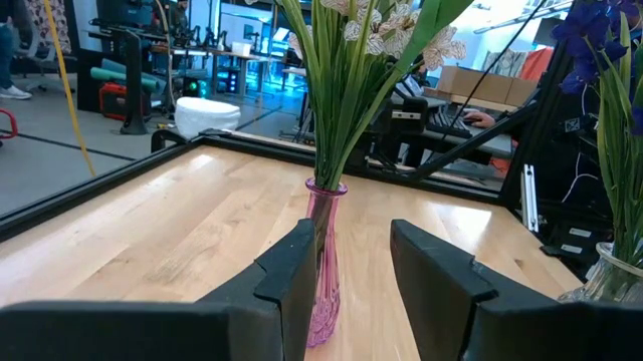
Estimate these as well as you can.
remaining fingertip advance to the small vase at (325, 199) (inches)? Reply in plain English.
Looking down the gripper's axis, the fingertips are behind the small vase at (325, 199) by 2.9 in.
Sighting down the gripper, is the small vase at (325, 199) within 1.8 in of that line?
yes
